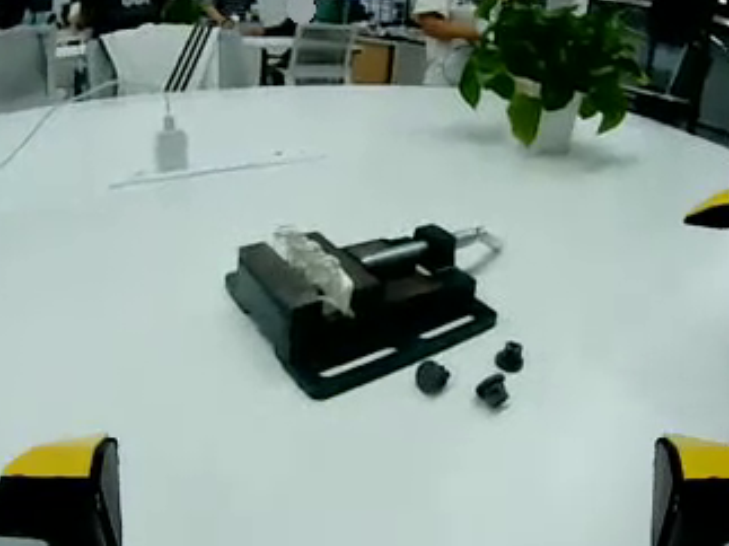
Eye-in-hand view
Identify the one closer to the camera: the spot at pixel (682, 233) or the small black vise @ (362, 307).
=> small black vise @ (362, 307)
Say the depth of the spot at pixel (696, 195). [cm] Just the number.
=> 71.7
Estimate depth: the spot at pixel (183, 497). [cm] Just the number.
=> 18.5
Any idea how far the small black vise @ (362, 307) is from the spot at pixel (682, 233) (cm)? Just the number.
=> 50.1
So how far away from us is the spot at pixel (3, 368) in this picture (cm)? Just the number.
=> 22.7
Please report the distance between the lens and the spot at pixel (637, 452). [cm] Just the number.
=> 22.4
